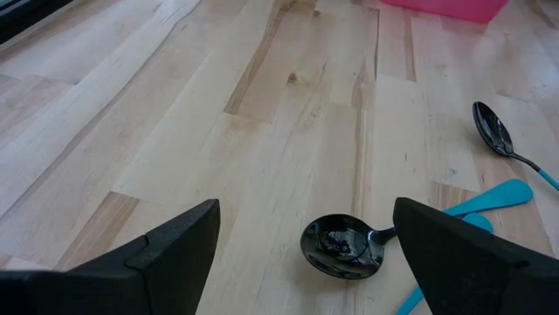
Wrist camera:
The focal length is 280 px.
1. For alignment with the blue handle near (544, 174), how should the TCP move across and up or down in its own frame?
Right: 204 millimeters and down: 33 millimeters
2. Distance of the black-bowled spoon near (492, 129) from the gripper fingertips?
Approx. 225 millimeters
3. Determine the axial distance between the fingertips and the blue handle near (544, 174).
Approx. 115 millimeters
